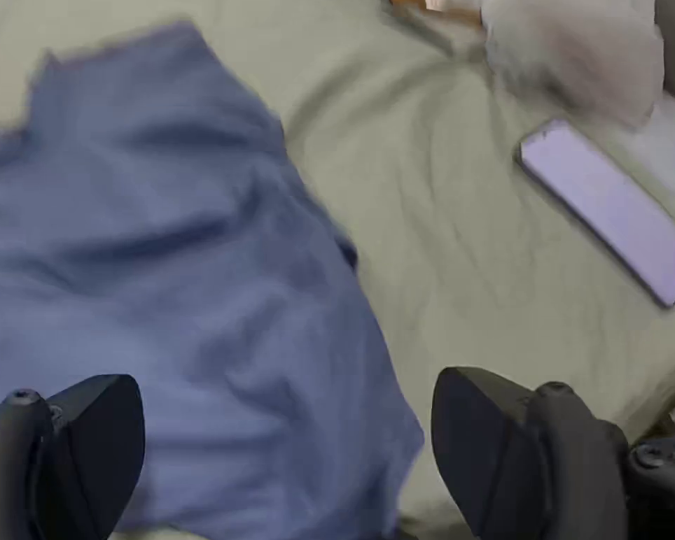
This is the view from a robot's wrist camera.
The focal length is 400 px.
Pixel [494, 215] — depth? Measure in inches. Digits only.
9.8
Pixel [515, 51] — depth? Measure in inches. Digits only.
12.1
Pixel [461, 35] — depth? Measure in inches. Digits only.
14.6
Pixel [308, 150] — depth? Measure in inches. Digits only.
10.5
